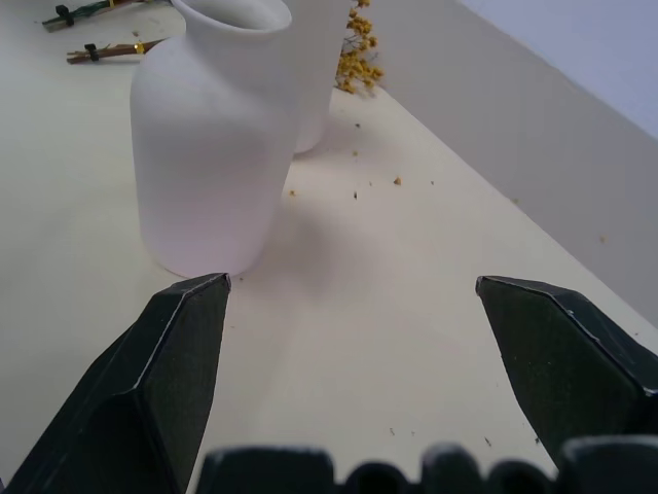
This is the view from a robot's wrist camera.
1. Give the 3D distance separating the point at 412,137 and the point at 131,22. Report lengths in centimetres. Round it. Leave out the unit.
30
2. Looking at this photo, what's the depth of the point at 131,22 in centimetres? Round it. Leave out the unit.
39
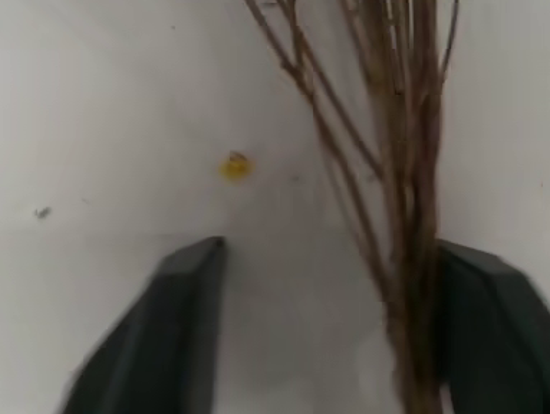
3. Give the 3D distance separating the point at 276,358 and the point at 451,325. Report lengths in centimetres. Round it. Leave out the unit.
4
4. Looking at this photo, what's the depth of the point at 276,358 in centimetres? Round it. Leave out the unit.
11
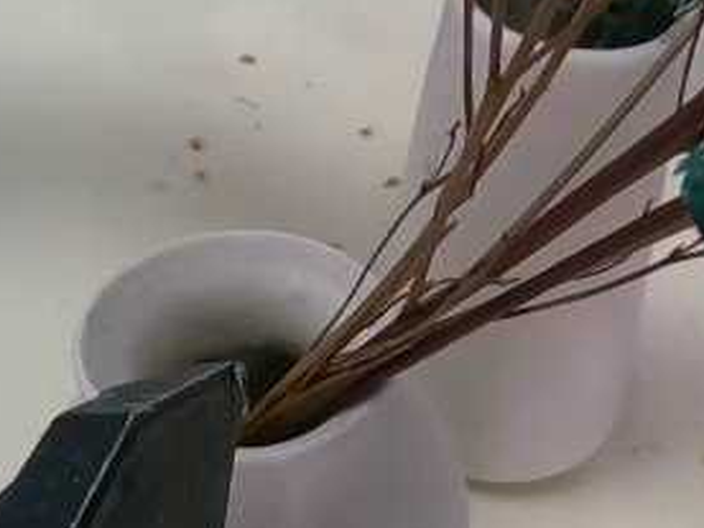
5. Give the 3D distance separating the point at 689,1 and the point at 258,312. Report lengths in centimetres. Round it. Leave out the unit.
12
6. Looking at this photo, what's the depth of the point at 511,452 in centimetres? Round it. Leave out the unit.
29
